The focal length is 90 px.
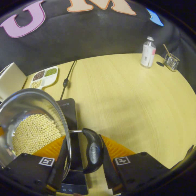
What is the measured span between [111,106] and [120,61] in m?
0.298

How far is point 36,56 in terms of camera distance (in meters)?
0.342

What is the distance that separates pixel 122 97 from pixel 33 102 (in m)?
0.266

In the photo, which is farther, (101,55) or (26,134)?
(101,55)

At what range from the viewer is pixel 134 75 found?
13.62 inches

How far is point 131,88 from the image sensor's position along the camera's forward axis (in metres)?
0.307

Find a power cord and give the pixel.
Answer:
(66, 80)

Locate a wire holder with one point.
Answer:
[171,61]

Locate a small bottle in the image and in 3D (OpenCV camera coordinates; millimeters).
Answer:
(148, 56), at (244, -215, 312)

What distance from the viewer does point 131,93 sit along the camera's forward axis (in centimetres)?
29.5

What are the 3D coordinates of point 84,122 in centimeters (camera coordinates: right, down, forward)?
(-3.7, 8.2, 24.4)

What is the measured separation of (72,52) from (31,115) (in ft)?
1.322

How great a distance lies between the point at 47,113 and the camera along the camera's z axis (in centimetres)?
17.8

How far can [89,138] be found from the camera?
115 mm

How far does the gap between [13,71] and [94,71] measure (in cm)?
42.9

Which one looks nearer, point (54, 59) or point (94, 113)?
point (94, 113)

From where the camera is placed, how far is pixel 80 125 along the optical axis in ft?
0.780

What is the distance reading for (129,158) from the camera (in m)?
0.066

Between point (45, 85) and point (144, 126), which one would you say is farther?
point (45, 85)

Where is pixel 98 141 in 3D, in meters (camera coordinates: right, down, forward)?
(0.003, 0.069, 0.110)
